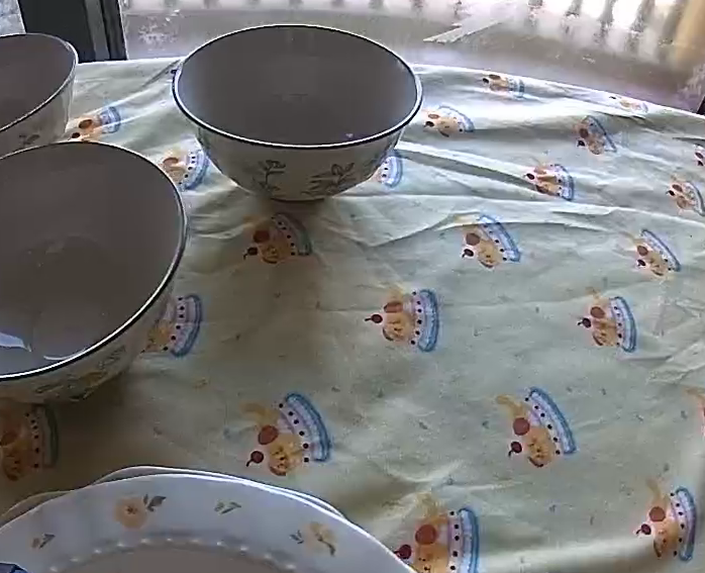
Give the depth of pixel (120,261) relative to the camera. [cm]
26.1 centimeters.
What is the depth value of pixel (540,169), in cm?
40.0 centimeters.
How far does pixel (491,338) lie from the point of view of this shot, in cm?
30.7 centimeters.
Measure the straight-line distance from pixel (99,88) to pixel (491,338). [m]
0.318 meters.
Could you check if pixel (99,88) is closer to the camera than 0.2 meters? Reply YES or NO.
NO.
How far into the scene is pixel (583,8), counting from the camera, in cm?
63.1 centimeters.
